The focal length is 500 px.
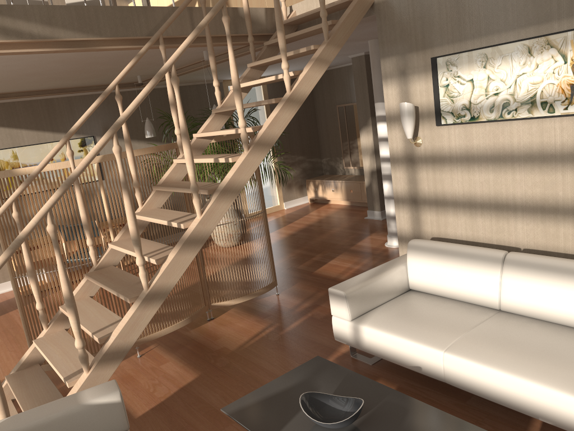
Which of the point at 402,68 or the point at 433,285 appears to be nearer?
the point at 433,285

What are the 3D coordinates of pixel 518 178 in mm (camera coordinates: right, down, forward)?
(1536, -243, 3294)

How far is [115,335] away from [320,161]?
7323mm

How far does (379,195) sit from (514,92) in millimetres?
4208

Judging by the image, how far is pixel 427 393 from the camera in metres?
3.00

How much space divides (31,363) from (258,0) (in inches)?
172

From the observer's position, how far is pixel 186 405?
325 cm

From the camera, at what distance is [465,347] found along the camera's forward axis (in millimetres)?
2704

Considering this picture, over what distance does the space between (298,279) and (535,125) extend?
2.91 m

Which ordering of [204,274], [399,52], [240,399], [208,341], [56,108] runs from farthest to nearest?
[56,108] → [204,274] → [208,341] → [399,52] → [240,399]

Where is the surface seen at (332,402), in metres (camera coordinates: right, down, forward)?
(0.22, 0.92, 2.45)

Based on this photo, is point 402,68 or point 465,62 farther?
point 402,68

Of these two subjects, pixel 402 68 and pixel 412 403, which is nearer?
pixel 412 403

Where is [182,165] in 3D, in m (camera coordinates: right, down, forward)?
(-0.83, -0.40, 3.96)

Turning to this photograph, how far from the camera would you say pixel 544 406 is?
7.56 feet

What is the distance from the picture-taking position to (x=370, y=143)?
723 centimetres

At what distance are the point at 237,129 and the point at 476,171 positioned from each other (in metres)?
1.71

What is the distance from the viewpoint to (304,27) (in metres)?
4.51

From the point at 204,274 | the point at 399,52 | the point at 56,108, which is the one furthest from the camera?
the point at 56,108

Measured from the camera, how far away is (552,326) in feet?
9.12

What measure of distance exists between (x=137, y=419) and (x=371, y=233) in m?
4.25

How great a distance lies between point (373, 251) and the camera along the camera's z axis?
5.92 m

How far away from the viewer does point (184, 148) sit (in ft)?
9.77
